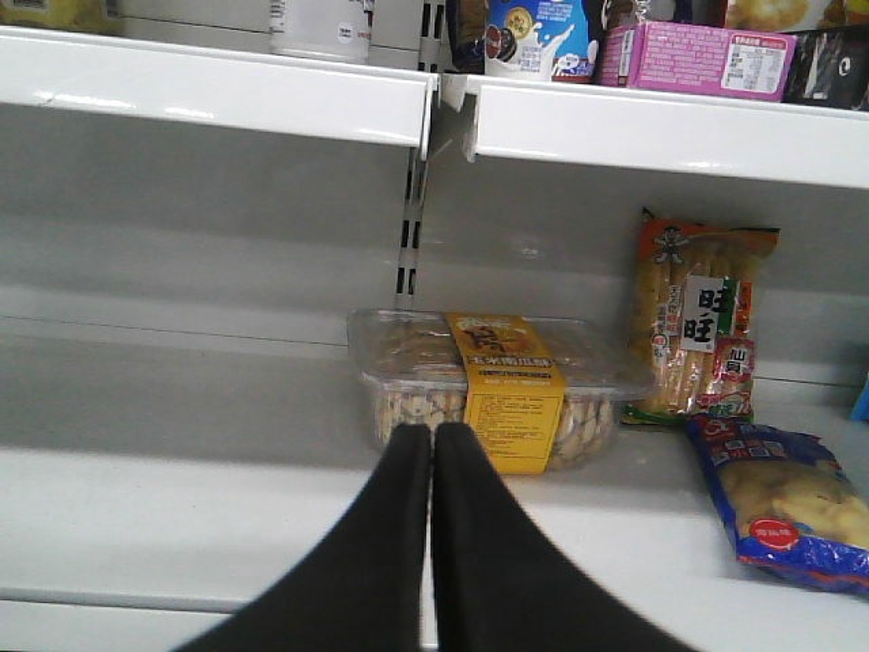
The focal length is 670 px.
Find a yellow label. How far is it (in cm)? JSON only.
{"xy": [475, 387], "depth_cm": 50.4}
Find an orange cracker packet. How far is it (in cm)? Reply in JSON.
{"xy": [695, 328], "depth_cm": 65.0}
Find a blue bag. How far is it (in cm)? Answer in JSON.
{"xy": [781, 504], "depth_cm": 48.8}
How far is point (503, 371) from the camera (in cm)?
52.4
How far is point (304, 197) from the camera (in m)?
0.668
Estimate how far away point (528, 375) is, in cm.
52.1
